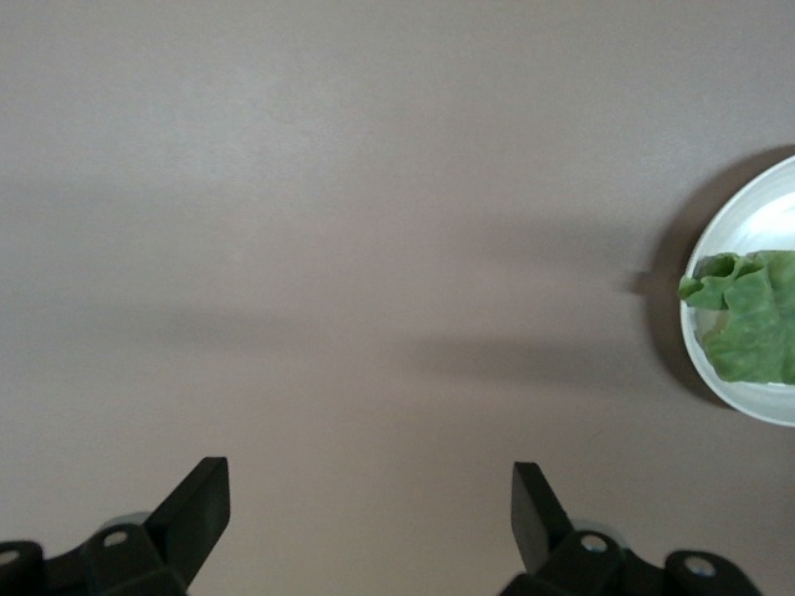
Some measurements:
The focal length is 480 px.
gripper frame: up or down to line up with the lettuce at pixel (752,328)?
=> up
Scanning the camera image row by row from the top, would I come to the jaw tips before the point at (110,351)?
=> no
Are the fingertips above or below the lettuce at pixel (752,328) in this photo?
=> below
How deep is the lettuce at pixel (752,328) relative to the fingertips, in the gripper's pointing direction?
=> 17.3 centimeters
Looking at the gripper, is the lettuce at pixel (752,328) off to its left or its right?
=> right
